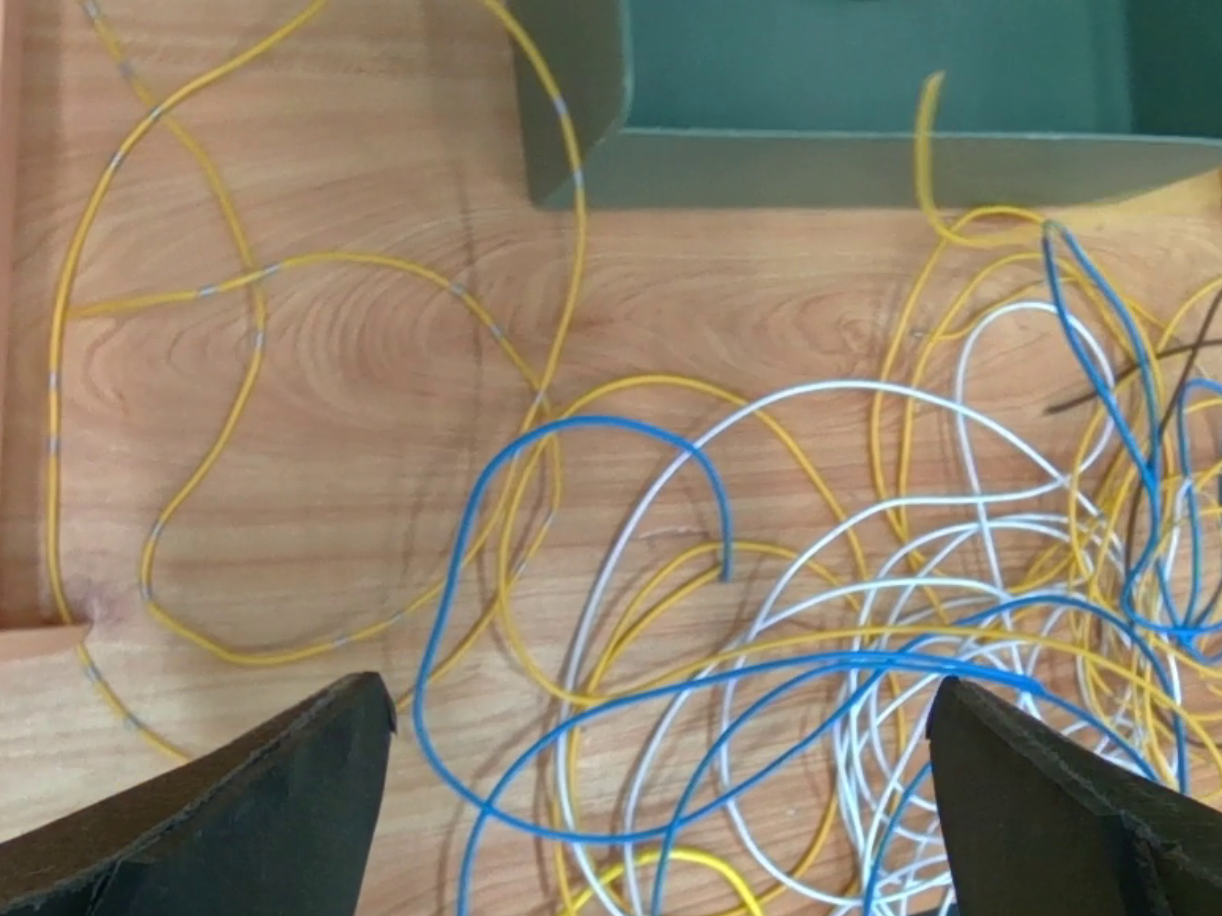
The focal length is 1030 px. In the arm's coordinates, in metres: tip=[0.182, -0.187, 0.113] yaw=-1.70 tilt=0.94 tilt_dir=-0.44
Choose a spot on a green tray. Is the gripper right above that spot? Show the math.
Green tray: pixel (737, 96)
Spot straight below the gripper: (492, 657)
Gap right in the image ≈ 0.060 m
Gap up in the image ≈ 0.144 m
Image right, in the arm's axes = (cos(yaw), sin(yaw)) = (cos(-1.70), sin(-1.70)) = (-0.129, -0.992)
Image up, in the arm's axes = (-sin(yaw), cos(yaw)) = (0.992, -0.129)
Move = gap right * image right + gap up * image up = 0.060 * (-0.129, -0.992) + 0.144 * (0.992, -0.129) = (0.135, -0.078) m
Goal = tip + move = (0.182, -0.187) + (0.135, -0.078) = (0.317, -0.265) m
Distance to move = sqrt(0.135^2 + (-0.078)^2) = 0.156 m
Lined up (within 0.02 m)? 0.156 >= 0.02, so no
